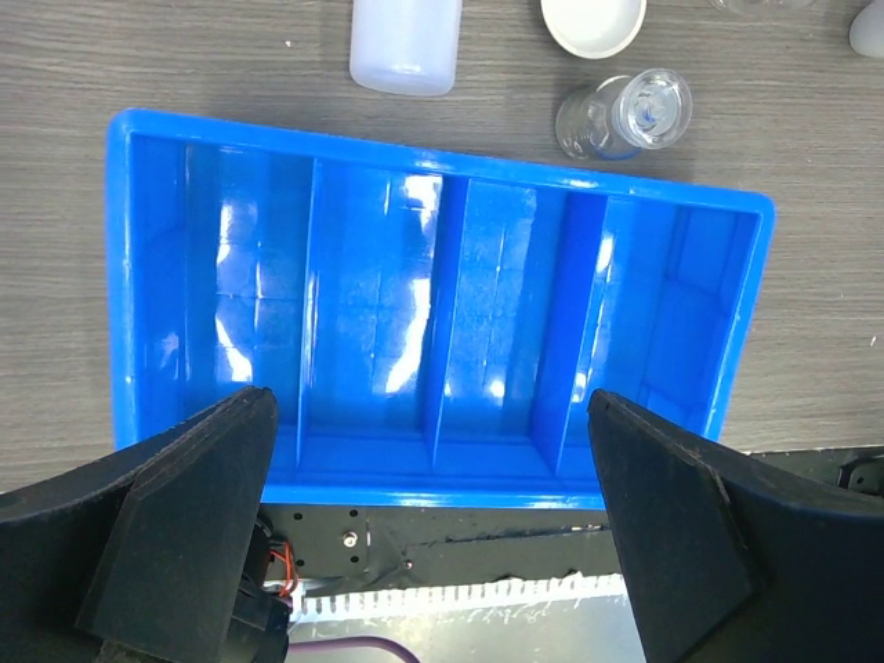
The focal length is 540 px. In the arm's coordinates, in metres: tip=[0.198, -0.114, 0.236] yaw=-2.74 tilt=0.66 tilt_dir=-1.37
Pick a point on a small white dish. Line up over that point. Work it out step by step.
Small white dish: pixel (594, 28)
Going straight down, the gripper lands at: (383, 284)
Gap right in the picture ≈ 0.128 m
Gap up in the picture ≈ 0.158 m
Picture right, in the arm's axes = (cos(yaw), sin(yaw)) = (cos(-2.74), sin(-2.74)) = (-0.920, -0.391)
Picture up, in the arm's axes = (-sin(yaw), cos(yaw)) = (0.391, -0.920)
Move = gap right * picture right + gap up * picture up = 0.128 * (-0.920, -0.391) + 0.158 * (0.391, -0.920) = (-0.056, -0.195) m
Goal = tip + move = (0.198, -0.114) + (-0.056, -0.195) = (0.142, -0.309) m
Distance to move = sqrt((-0.056)^2 + (-0.195)^2) = 0.203 m
Lined up before moving (within 0.02 m)? 0.203 >= 0.02, so no
